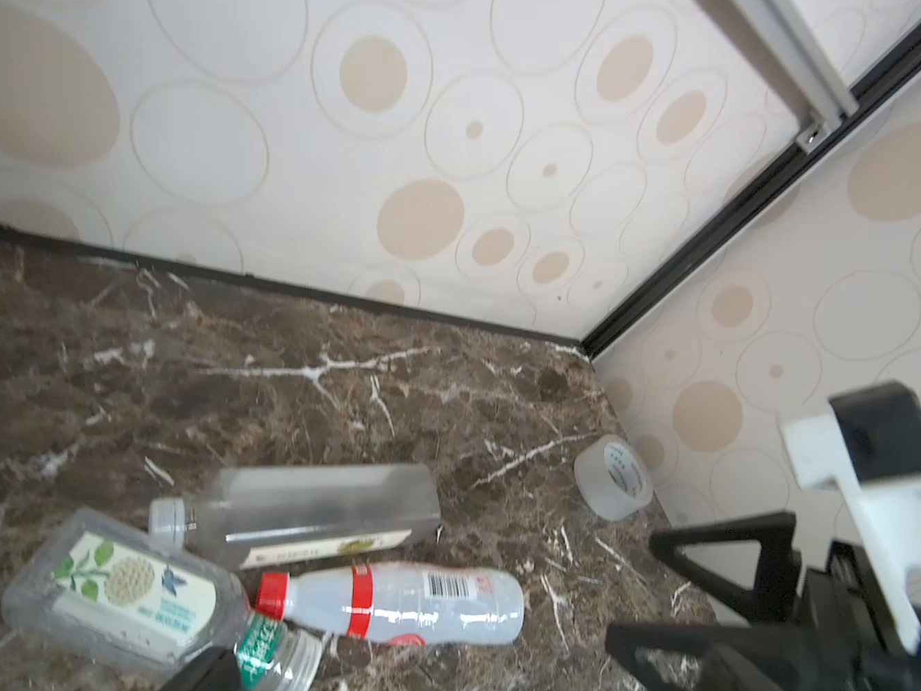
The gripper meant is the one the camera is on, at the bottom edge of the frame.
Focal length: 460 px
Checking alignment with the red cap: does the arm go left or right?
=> Left, judging by the image.
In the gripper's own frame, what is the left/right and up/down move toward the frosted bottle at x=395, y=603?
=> You'd move 1.9 inches left and 7.0 inches down.
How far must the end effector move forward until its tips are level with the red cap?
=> 6.5 inches from the fingertips.
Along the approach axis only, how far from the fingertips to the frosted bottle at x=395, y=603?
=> Roughly 7.1 inches.
